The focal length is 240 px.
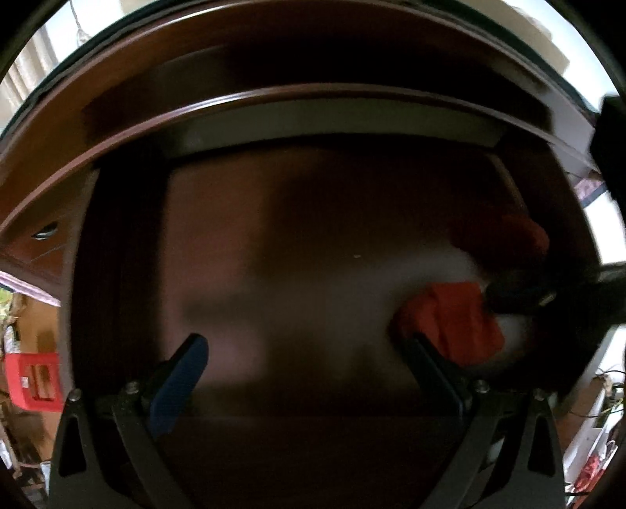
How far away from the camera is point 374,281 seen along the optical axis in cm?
15.6

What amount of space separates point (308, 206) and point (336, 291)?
66 millimetres

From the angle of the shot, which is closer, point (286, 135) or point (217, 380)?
point (217, 380)

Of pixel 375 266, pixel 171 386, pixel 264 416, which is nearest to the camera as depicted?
pixel 171 386

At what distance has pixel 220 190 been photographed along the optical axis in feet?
0.579

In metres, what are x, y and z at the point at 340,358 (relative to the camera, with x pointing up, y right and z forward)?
(-0.056, 0.021, 0.140)

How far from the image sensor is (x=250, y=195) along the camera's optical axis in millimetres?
175

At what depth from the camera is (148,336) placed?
13.5cm

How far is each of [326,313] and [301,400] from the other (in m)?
0.058

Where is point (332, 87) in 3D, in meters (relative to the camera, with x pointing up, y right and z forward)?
(0.080, 0.012, 0.083)

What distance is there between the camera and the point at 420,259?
160mm

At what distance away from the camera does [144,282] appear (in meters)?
0.144

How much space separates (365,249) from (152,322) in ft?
0.523

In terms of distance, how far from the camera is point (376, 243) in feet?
0.538

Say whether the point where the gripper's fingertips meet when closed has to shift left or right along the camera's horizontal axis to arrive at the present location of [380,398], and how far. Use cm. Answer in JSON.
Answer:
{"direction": "right", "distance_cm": 4.8}

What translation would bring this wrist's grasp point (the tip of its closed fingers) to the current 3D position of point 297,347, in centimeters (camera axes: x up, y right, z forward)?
(-1.5, -0.5, 1.2)

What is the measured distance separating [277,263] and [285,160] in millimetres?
91

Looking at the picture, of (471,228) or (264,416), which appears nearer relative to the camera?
(264,416)

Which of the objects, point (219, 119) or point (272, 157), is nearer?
point (219, 119)

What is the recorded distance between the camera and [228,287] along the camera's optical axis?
0.153 meters

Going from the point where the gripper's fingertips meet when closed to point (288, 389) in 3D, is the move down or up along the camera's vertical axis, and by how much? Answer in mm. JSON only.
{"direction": "down", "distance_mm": 40}

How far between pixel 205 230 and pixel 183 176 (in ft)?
0.213

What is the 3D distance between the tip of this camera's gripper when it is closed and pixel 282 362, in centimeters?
2.9

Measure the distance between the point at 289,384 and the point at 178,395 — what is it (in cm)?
7.6

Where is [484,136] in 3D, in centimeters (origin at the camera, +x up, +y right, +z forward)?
(15.2, 20.6, 18.7)

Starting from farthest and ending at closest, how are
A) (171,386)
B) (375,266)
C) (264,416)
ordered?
(375,266) → (264,416) → (171,386)

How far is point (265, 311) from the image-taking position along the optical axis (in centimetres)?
14.9
